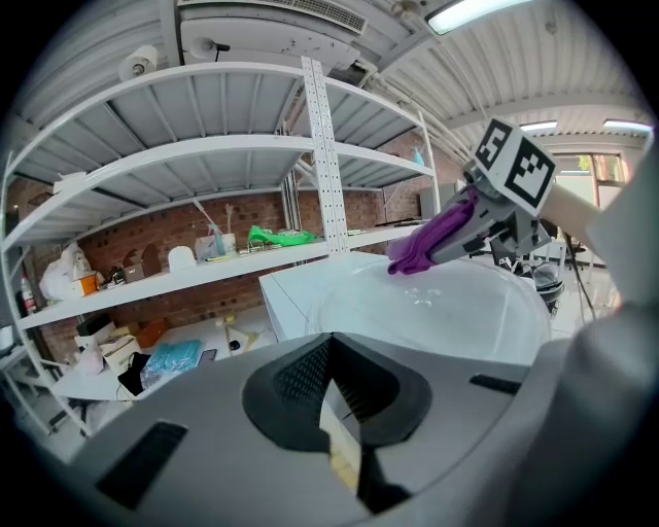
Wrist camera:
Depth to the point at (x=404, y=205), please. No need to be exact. The camera is 188 centimeters from the point at (x=404, y=205).
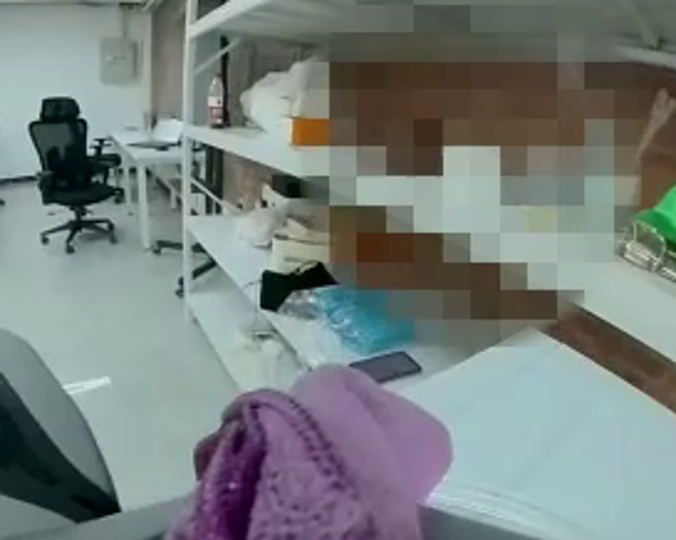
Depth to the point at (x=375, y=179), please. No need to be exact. The camera is 64 centimeters from the point at (x=375, y=179).
